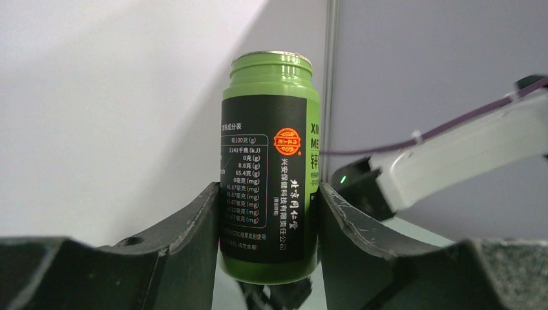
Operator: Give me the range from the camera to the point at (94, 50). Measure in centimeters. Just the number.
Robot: 53.7
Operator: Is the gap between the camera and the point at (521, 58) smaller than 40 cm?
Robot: no
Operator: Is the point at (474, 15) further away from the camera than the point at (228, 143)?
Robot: yes
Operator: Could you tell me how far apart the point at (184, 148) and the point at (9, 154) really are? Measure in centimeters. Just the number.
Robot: 32.5
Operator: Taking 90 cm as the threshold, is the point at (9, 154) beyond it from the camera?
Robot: no
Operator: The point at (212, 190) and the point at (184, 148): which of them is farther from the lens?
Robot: point at (184, 148)
